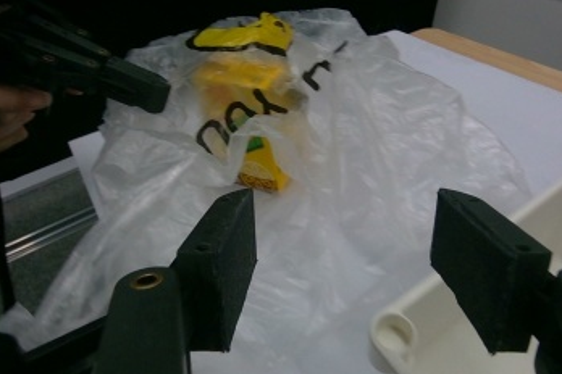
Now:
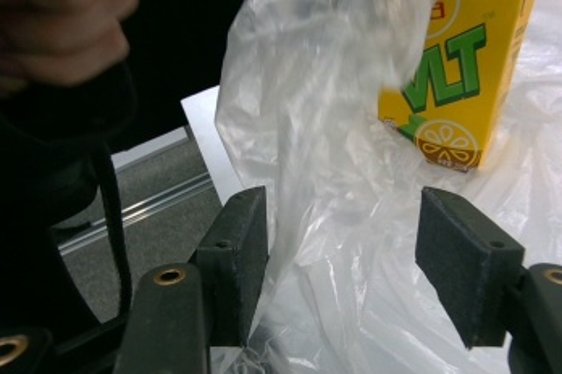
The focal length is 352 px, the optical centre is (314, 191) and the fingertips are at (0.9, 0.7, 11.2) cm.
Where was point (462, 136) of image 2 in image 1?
[263, 171]
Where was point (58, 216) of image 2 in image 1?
out of view
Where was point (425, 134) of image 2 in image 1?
[244, 170]
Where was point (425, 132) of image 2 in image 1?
[243, 169]
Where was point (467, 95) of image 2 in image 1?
[259, 148]
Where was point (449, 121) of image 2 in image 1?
[254, 162]
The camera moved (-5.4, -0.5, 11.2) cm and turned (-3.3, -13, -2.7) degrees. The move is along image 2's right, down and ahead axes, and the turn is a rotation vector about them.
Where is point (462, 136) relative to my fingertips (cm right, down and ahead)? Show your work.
Match in image 1: (263, 171)
Lens distortion: small
With the camera's turn undone = (263, 171) rotated by (3.3, 13, 2.7) degrees = (345, 150)
Parallax in x = 345 - 462 = -117 px
Pixels from centre = 345 - 314 = 31 px
Depth = (focal length × move right - pixels from centre × move ahead) / parallax = (352 × (-5.4) - 31 × 11.2) / (-117) = (-1900.8 - 347.2) / (-117) = -2248 / (-117) = 19.2 cm
Right of the camera = (x - centre x) × depth / focal length = (462 - 314) × 19.2 / 352 = 8.1 cm
Down from the camera = (y - centre y) × depth / focal length = (136 - 191) × 19.2 / 352 = -3.0 cm
Offset = (right, down, depth) - fingertips = (8.1, -3.0, 19.2) - (0.9, 0.7, 11.2) = (7.2, -3.7, 8.0) cm
Would the fingertips close on that exact spot? no
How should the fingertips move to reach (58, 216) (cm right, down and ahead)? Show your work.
Match in image 1: out of view, so can't triangulate
Depth by eye ≈ 21.8 cm
Right of the camera ≈ -16.0 cm
Down from the camera ≈ 1.6 cm
Offset = (right, down, depth) - fingertips = (-16.0, 1.6, 21.8) - (0.9, 0.7, 11.2) = (-16.9, 0.9, 10.6) cm
Would the fingertips close on that exact spot? no
